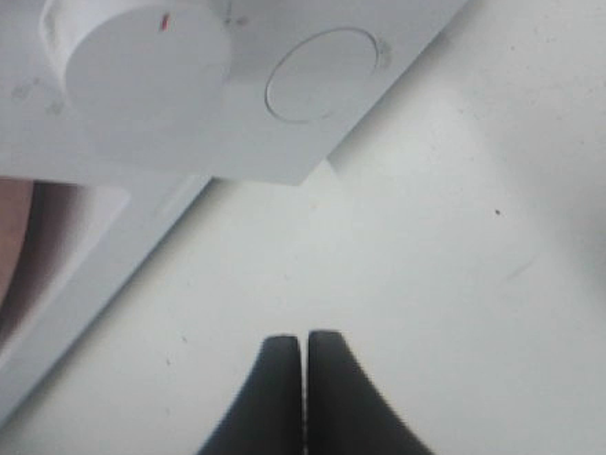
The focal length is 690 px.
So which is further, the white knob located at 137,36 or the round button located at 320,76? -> the round button
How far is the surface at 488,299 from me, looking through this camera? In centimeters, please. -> 19.7 centimeters
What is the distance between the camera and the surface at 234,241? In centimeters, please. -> 27.0 centimeters
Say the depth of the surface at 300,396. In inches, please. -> 3.8 inches
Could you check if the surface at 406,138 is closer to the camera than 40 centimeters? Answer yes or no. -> yes
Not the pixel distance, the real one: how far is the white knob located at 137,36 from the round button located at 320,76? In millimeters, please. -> 63 millimeters
